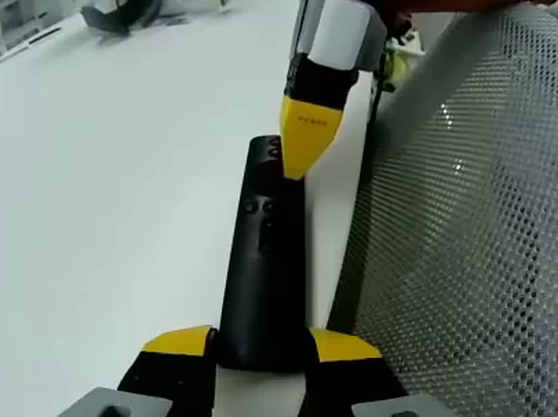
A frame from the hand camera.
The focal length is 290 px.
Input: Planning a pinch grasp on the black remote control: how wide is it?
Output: 3.6cm
